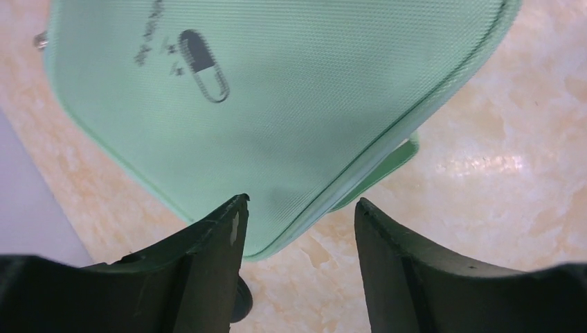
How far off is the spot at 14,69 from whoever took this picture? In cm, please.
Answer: 39.2 centimeters
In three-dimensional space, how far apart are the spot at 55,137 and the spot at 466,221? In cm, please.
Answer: 52.8 centimeters
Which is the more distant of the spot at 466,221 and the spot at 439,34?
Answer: The spot at 466,221
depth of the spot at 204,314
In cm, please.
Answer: 8.6 centimeters
